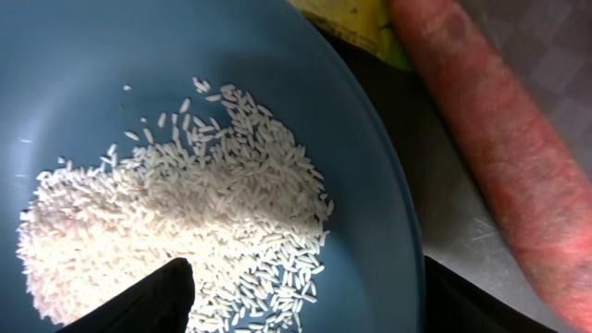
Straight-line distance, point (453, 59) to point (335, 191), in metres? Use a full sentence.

Going straight from point (453, 59) to point (335, 191) covers 0.057m.

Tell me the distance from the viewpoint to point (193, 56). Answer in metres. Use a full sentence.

The z-distance from the camera to point (193, 56) is 0.114m.

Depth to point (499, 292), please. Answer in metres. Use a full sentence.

Point (499, 292) sits 0.117m from the camera.

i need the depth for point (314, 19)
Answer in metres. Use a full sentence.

The camera depth at point (314, 19) is 0.105m.

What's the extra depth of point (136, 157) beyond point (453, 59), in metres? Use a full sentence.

The distance from the camera to point (136, 157) exceeds that to point (453, 59) by 0.042m.

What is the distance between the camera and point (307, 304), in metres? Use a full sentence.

Along the camera's viewing axis, point (307, 304) is 0.126m out.

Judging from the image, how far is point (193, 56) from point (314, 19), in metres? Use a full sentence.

A straight line from point (193, 56) to point (314, 19) would be 0.047m long.

